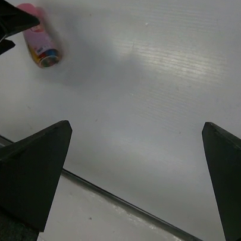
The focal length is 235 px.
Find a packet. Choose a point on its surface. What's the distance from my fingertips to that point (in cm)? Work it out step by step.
Where the fingertips would meet: at (135, 126), depth ≈ 14.9 cm
Packet: at (40, 44), depth ≈ 39.0 cm
Ahead = object depth − fingertip depth = 39.0 − 14.9 = 24.1 cm
Right of the fingertips ≈ -16.9 cm
Down from the fingertips ≈ -10.7 cm
Straight-line distance = √(ahead² + right² + down²) = √(24.1² + (-16.9)² + (-10.7)²) = 31.3 cm
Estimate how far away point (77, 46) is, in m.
0.407
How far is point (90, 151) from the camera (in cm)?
40.0
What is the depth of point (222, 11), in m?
0.305
